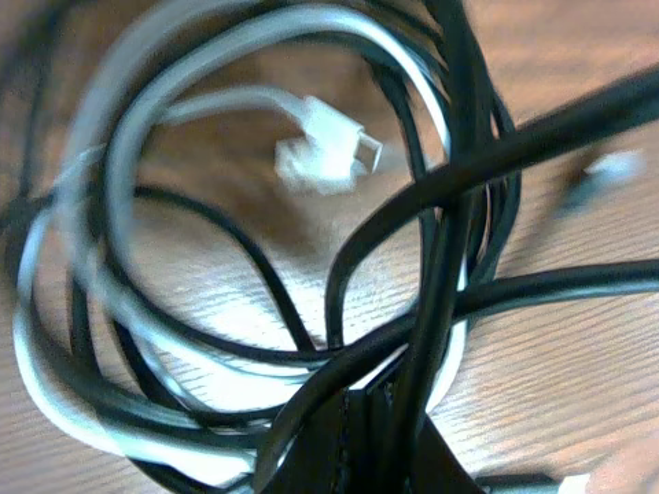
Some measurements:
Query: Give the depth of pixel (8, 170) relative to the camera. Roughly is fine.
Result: Relative to the camera, pixel (8, 170) sits at a depth of 15 centimetres.
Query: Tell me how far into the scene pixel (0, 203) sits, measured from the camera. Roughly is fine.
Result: The depth of pixel (0, 203) is 15 centimetres.
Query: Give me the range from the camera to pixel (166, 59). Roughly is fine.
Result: The camera is separated from pixel (166, 59) by 15 centimetres.
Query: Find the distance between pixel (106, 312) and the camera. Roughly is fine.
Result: Seen from the camera, pixel (106, 312) lies at a depth of 16 centimetres.
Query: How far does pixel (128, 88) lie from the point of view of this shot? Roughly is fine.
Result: The photo places pixel (128, 88) at a depth of 15 centimetres.
